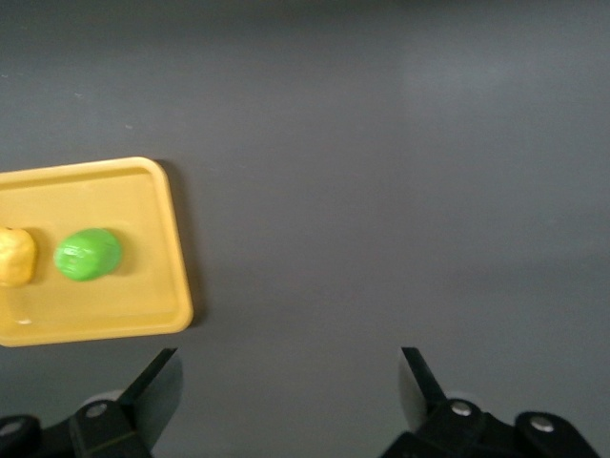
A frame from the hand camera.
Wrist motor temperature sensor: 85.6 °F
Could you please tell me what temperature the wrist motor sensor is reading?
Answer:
The wrist motor temperature sensor reads 85.6 °F.
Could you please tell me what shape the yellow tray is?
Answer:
Rectangular with rounded corners
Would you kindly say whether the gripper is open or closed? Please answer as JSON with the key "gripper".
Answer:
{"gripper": "open"}
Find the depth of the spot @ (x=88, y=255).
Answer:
Somewhere near 50.3 cm.
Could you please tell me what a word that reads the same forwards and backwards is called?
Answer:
A word that reads the same forwards and backwards is called a palindrome.
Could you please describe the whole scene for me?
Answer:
A yellow tray sits at the left on a plain grey surface, holding a shiny green rounded object and a yellow one that is partly out of view. Two black gripper fingers reach in from the bottom edge, and the rest of the surface is empty.
